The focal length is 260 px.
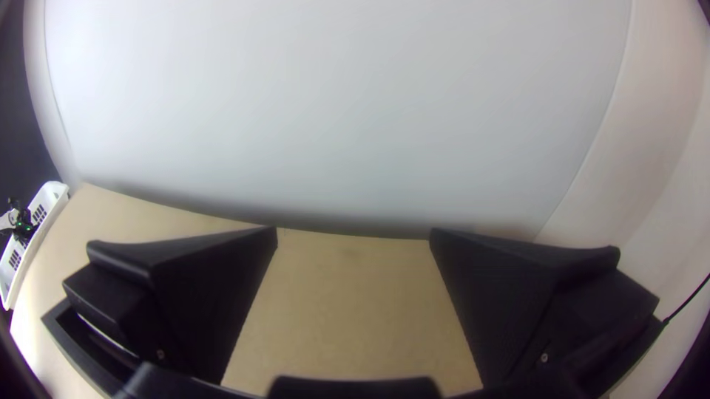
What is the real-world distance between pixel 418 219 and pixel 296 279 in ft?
1.137

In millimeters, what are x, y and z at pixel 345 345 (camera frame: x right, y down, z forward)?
(-16, 258, 308)

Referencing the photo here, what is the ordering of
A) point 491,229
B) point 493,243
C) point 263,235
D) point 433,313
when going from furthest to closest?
point 491,229, point 433,313, point 263,235, point 493,243

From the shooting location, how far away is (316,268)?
0.414 meters

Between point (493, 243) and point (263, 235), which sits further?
point (263, 235)

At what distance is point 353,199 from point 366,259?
6.77 inches

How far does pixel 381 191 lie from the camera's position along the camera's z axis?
1.849 ft

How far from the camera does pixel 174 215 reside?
1.503ft

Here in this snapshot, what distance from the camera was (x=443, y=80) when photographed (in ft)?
1.343

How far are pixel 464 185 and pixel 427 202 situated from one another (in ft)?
0.315

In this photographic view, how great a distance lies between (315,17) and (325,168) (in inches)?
11.90

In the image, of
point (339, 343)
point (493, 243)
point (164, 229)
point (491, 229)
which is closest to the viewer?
point (493, 243)

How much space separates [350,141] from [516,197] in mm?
460

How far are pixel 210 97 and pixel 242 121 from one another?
0.283ft

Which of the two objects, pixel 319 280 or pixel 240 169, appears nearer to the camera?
pixel 319 280

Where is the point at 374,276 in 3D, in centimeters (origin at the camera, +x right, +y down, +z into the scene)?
(3.2, 18.6, 41.1)

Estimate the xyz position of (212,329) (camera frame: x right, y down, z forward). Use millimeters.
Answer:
(-42, 47, 55)

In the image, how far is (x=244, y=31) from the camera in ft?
1.186

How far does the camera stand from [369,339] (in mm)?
318

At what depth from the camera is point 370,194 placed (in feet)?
1.870

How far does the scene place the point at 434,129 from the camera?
46.9cm

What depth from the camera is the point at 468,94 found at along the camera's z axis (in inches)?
16.64

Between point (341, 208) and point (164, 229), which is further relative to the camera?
point (341, 208)
